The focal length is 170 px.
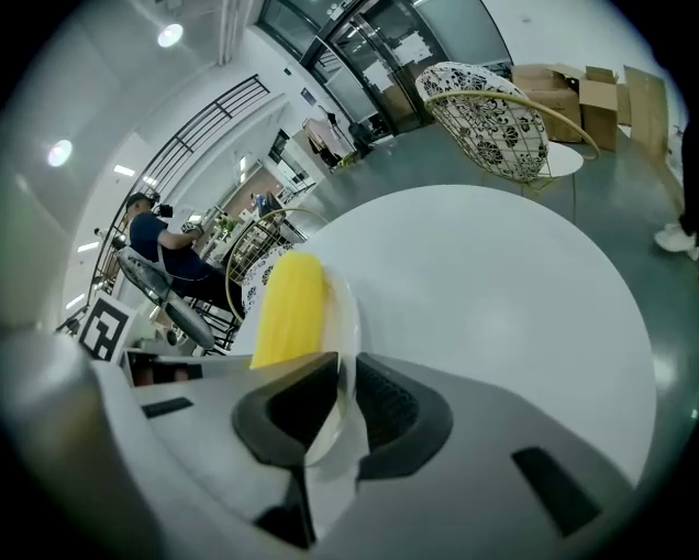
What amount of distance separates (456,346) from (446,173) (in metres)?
2.02

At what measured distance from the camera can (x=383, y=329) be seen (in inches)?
5.22

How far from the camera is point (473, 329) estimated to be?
0.09m

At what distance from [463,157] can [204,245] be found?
5.37 metres

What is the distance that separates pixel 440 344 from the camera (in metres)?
0.10

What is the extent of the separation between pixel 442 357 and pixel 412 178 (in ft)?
7.33

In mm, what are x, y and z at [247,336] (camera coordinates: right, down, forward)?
(-186, 104, 270)

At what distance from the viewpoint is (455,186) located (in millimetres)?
158

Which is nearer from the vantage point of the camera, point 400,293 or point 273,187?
point 400,293

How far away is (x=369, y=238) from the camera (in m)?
0.21

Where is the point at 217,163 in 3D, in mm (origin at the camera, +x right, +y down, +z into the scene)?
(-3250, -2836, 2887)

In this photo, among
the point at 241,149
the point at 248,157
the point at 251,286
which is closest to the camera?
the point at 251,286

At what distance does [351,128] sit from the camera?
300.4 cm

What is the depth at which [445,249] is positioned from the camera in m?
0.13

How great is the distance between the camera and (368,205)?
0.822ft

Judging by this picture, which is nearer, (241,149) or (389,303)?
(389,303)

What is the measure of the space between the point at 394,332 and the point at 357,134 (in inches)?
173.00

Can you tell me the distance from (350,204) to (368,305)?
256.8 cm

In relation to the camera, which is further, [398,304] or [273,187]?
[273,187]

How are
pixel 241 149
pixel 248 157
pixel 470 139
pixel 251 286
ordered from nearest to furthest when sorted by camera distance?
pixel 470 139 → pixel 251 286 → pixel 241 149 → pixel 248 157

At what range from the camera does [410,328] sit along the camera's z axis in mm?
119

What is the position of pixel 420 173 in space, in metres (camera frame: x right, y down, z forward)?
(0.870, -1.302, 1.729)

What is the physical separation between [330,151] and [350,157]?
592 millimetres
